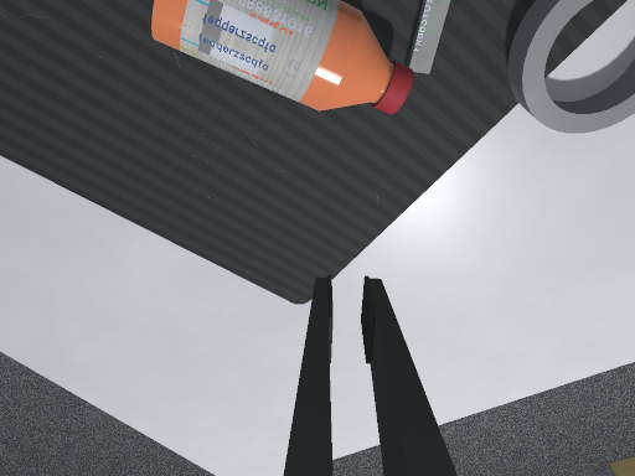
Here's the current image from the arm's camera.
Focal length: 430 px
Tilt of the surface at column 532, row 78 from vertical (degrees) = 90
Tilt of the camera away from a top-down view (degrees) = 37
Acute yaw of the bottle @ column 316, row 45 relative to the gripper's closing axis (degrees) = 24
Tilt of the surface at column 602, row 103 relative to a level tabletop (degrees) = 89
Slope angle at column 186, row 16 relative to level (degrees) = 9
